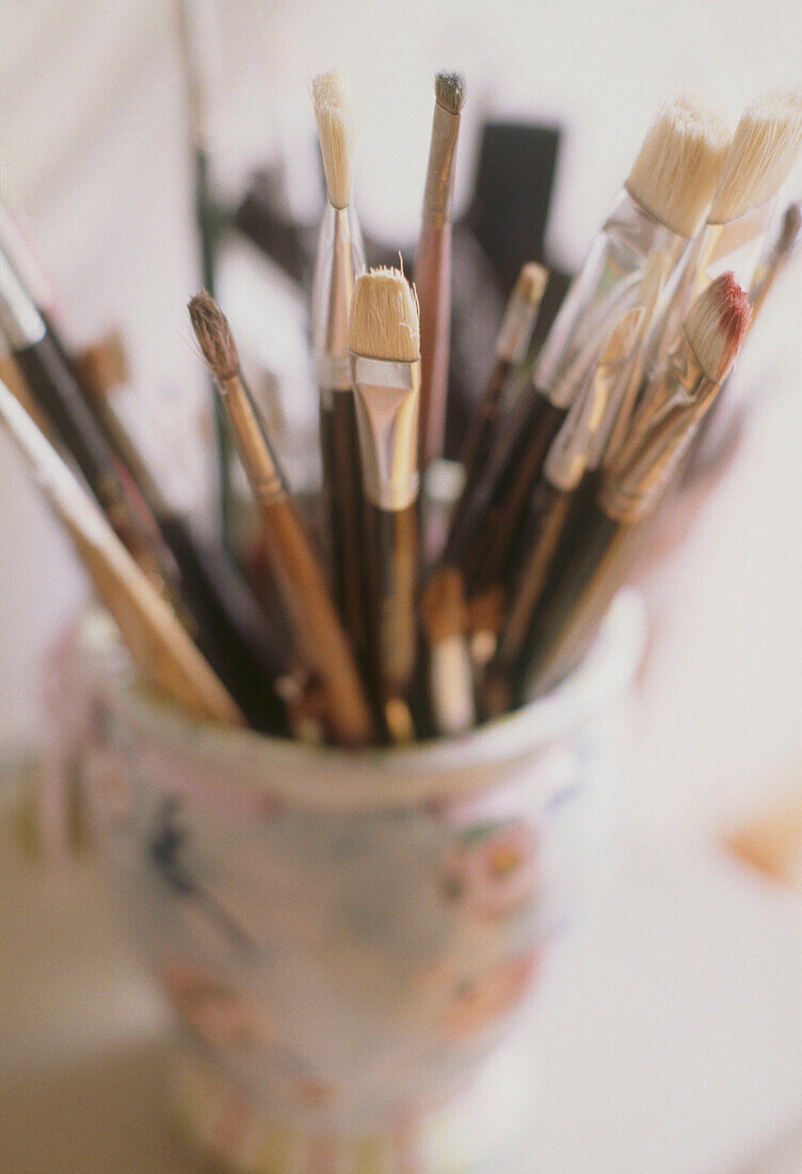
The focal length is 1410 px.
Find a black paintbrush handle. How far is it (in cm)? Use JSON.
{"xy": [346, 516], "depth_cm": 31.8}
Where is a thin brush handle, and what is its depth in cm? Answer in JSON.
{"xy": [299, 574], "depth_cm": 31.5}
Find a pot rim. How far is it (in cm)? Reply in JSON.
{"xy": [370, 762], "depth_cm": 32.8}
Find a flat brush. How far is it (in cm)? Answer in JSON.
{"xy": [335, 355], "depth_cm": 29.4}
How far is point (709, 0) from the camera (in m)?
0.482
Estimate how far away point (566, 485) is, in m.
0.315
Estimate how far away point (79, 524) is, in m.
0.322
